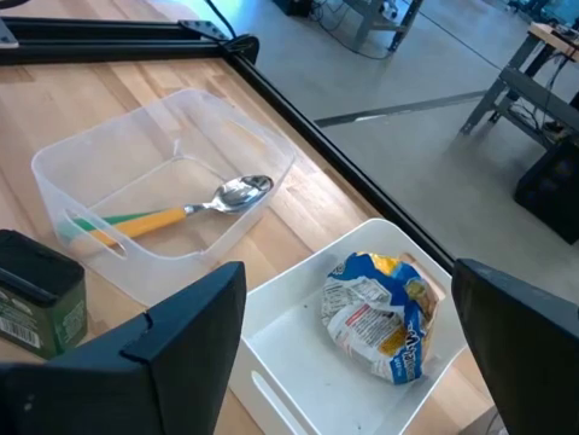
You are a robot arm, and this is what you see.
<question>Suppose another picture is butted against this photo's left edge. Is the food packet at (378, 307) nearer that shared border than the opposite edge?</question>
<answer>no</answer>
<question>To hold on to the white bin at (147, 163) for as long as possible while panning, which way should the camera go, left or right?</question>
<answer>left</answer>
